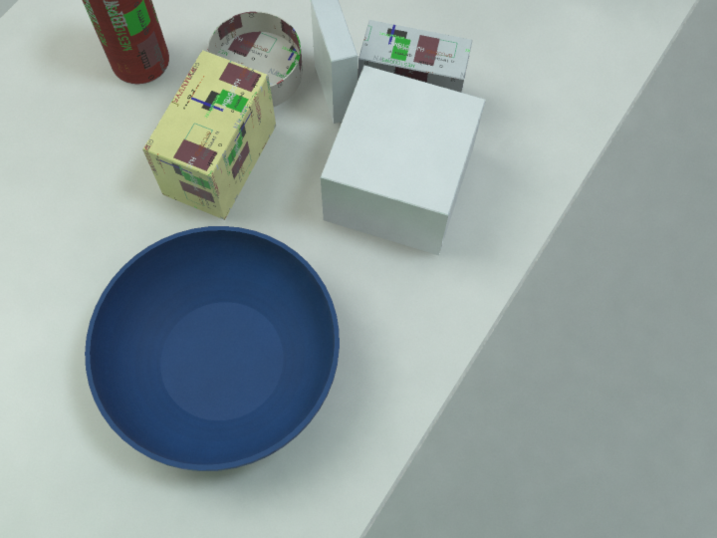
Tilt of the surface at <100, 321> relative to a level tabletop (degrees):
81
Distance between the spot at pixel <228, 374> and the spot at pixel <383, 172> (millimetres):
199
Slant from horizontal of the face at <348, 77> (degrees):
90
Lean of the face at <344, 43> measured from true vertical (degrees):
90
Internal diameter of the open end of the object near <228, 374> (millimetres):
180
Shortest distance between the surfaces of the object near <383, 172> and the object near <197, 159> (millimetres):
70
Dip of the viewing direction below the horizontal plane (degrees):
68
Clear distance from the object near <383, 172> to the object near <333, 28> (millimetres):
4
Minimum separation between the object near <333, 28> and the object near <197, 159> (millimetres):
49
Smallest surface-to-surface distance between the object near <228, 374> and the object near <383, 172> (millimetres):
52
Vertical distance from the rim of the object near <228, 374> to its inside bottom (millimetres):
50
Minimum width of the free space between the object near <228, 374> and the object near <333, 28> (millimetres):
140
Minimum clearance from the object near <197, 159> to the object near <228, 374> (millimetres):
29
